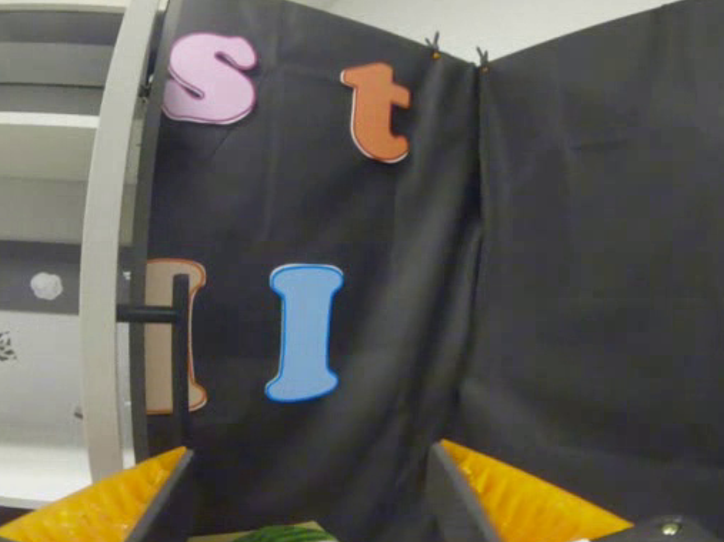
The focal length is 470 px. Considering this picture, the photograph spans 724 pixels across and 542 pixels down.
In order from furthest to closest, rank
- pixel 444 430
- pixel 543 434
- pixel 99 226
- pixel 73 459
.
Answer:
1. pixel 444 430
2. pixel 543 434
3. pixel 73 459
4. pixel 99 226

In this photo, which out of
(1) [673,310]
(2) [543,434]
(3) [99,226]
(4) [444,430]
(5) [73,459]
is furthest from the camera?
(4) [444,430]

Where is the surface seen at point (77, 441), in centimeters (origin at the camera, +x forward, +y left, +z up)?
(57.8, 44.3, -31.6)

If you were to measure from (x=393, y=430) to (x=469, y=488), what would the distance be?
37.88 inches

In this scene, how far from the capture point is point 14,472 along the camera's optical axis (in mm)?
421

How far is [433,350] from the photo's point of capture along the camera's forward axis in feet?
3.409

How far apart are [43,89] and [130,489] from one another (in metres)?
0.699

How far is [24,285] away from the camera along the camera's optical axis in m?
0.545

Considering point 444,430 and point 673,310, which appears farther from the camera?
point 444,430

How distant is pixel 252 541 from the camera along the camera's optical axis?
0.737m

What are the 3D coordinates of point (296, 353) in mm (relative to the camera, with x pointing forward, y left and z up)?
(885, 128, -186)

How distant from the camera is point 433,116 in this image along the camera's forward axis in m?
1.020

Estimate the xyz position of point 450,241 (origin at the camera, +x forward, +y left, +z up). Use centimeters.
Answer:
(102.4, -20.3, 7.4)

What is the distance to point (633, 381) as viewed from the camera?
0.740 metres

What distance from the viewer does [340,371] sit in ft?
3.097

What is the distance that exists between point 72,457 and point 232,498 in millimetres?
443

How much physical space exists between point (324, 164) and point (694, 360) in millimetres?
831

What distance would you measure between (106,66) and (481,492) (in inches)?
25.76

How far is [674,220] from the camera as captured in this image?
2.311 feet

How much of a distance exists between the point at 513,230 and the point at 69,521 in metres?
1.022

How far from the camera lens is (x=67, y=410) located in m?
0.579

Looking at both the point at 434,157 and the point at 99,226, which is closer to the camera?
the point at 99,226
